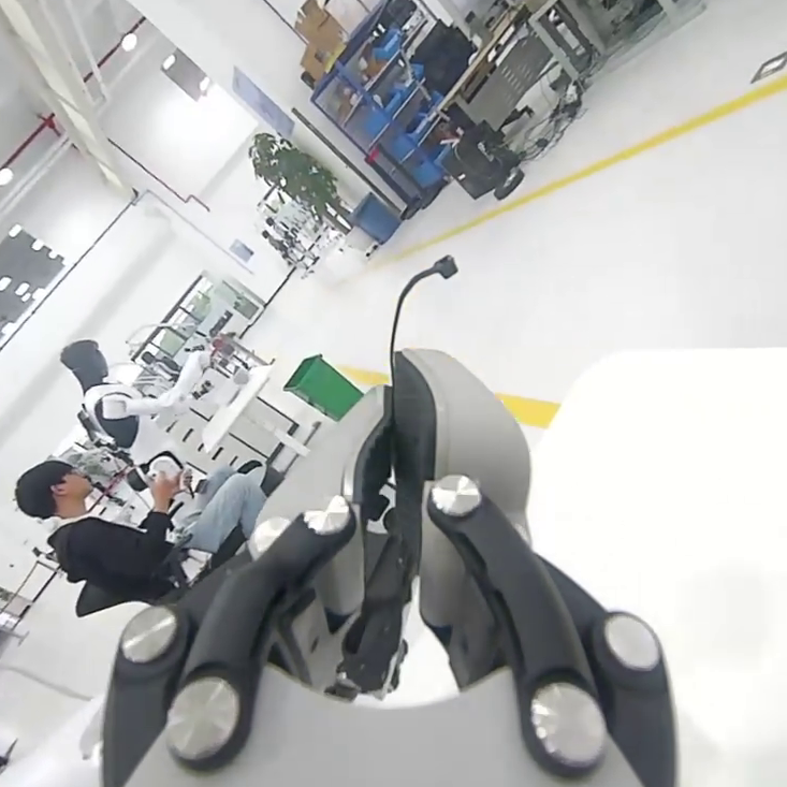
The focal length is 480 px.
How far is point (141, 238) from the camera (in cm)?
616.4
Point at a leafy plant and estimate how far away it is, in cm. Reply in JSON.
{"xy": [279, 163], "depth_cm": 527.0}
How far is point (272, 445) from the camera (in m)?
3.32
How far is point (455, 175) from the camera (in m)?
3.81
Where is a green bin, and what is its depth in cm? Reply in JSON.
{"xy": [318, 383], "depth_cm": 263.1}
